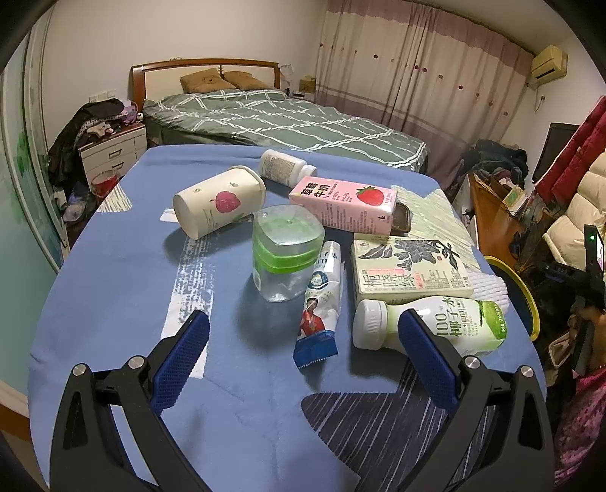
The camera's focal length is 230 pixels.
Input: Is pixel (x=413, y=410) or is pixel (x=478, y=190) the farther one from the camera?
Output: pixel (x=478, y=190)
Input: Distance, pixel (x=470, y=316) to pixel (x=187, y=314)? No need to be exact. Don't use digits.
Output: twenty-five centimetres
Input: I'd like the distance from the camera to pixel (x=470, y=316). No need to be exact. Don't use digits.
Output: sixteen centimetres
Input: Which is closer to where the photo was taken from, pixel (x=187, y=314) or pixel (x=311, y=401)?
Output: pixel (x=311, y=401)
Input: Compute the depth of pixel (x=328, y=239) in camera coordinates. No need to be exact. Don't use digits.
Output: twenty-eight centimetres
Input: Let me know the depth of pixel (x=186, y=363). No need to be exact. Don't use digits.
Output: eight centimetres
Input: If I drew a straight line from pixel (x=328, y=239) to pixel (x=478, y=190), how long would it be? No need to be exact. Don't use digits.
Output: one hundred sixty-seven centimetres
